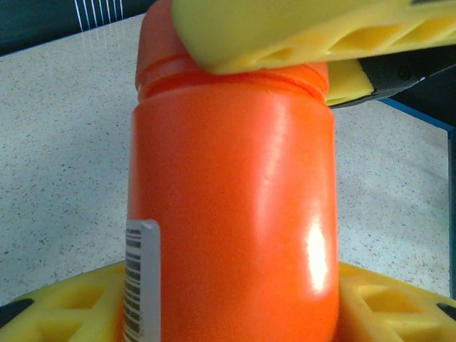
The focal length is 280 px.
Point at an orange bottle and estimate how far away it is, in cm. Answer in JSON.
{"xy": [233, 164], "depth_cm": 5.4}
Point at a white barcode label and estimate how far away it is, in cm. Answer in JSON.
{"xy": [141, 325], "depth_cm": 5.8}
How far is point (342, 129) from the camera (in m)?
0.480
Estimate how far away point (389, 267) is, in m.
0.311
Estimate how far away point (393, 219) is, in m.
0.361
